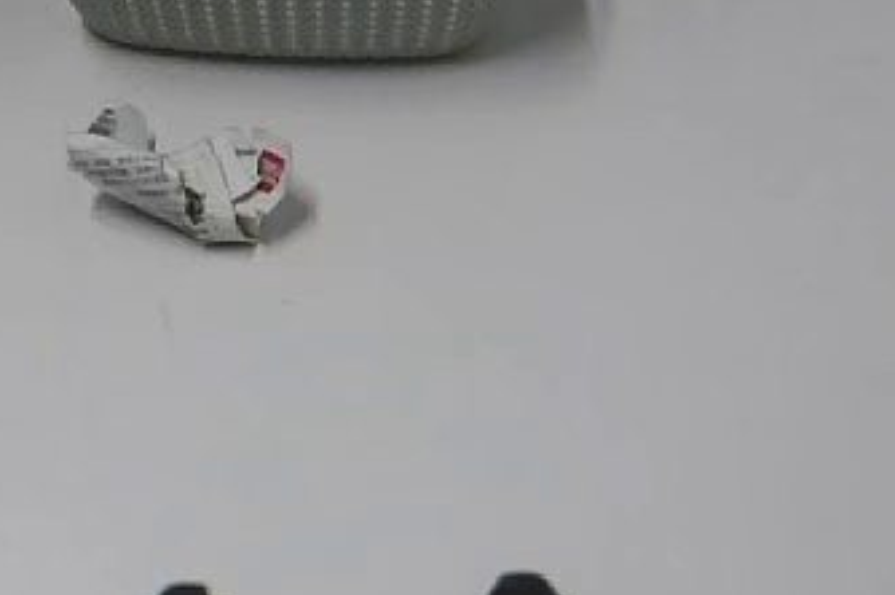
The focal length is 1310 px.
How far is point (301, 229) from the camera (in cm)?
45.6
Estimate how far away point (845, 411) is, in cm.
41.2
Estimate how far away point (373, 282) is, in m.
0.442
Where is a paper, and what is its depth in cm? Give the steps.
Location: (191, 178)
Edge pixels: (67, 158), (286, 197)
Size in pixels = sqrt((286 - 67)**2 + (197 - 158)**2) = 222 px
Physical size ~ 7.4 cm
Depth = focal length * physical size / size in pixels = 1310 * 7.4 / 222 = 43.7 cm
